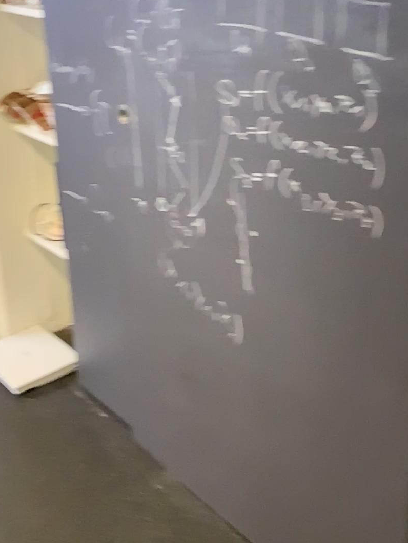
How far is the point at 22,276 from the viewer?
3056mm

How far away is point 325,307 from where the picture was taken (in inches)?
65.5

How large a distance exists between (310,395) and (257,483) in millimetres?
387

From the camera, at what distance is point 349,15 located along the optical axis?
1391 mm

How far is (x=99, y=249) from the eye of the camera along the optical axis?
96.1 inches

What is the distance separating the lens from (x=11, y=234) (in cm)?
297

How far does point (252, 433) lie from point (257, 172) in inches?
26.4

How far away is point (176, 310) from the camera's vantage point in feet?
7.01

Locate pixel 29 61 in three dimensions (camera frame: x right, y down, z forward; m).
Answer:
(-0.60, -0.72, 2.74)

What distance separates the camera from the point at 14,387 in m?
2.81

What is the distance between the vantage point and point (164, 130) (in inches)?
76.5

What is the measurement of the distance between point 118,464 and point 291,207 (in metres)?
1.15

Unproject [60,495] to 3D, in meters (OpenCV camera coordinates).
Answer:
(-0.40, 0.63, 2.34)

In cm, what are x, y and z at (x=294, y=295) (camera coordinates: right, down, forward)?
(19, 5, 173)

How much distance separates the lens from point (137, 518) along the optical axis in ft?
7.38
